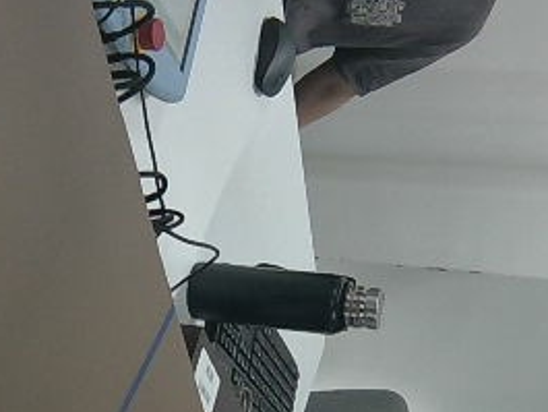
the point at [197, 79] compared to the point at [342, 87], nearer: the point at [197, 79]
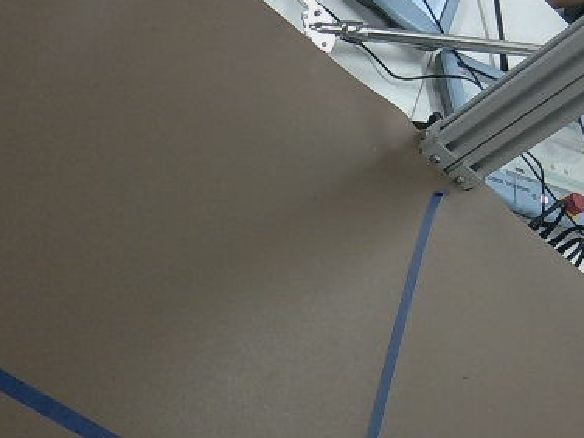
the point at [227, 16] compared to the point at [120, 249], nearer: the point at [120, 249]
